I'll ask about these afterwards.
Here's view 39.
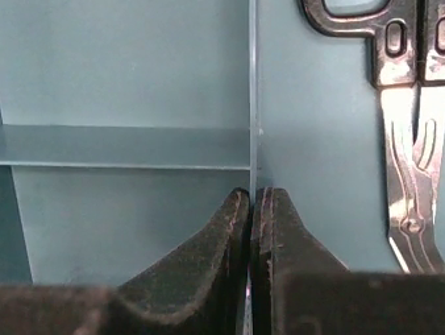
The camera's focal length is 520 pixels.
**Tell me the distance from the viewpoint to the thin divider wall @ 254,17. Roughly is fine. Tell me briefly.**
Depth: 12 centimeters.

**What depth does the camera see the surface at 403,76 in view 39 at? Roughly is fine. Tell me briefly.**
Estimated at 13 centimeters.

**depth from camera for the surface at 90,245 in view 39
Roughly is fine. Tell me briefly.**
The depth is 17 centimeters.

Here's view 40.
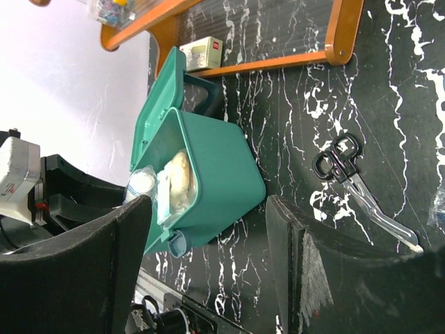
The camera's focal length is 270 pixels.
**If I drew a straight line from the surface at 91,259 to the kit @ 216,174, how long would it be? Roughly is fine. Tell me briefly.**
Best guess: 28 centimeters.

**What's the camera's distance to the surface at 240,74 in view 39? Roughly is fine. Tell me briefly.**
14 centimeters.

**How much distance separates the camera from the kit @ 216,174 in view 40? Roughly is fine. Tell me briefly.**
That's 35 centimeters.

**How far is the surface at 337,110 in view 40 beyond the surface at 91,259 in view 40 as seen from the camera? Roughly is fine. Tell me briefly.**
The surface at 337,110 in view 40 sits 25 centimeters further back.

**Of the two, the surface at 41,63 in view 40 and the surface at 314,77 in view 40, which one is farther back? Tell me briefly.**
The surface at 41,63 in view 40 lies farther out.

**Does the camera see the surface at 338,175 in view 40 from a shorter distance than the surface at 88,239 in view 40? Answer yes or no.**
no

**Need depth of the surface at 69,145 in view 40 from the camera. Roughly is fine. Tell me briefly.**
The depth is 72 centimeters.

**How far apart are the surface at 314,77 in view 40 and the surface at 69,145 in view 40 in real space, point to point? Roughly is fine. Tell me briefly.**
Around 65 centimeters.

